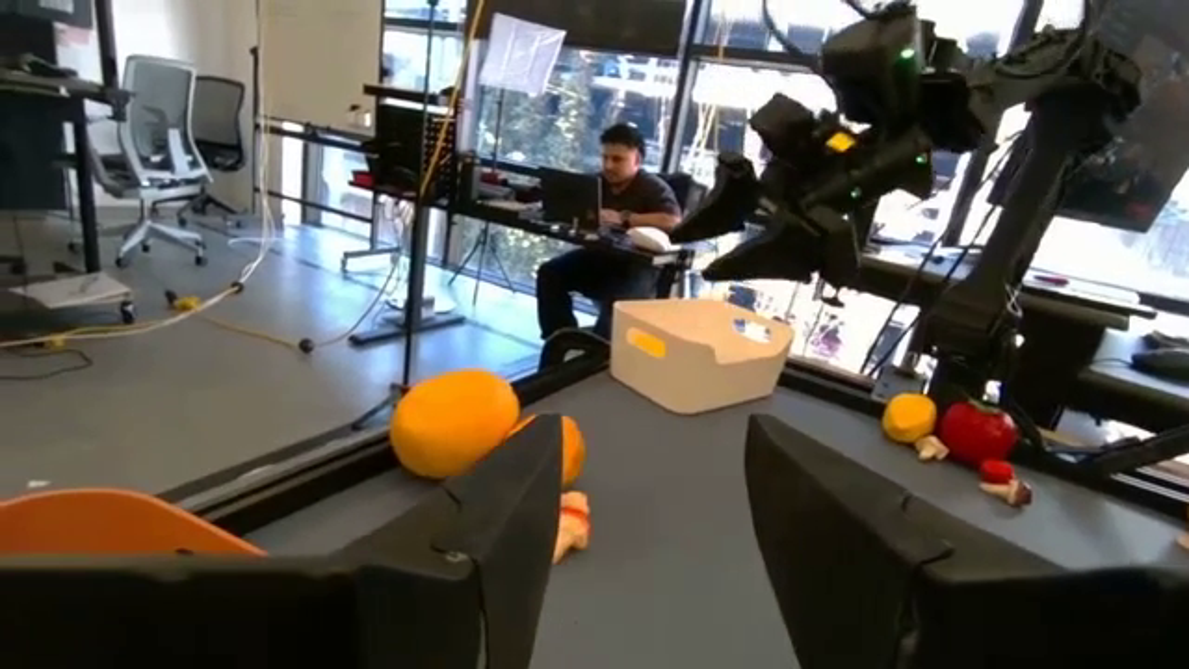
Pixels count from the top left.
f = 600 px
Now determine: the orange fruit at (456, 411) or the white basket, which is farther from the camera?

The white basket.

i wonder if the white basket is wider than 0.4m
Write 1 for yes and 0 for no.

0

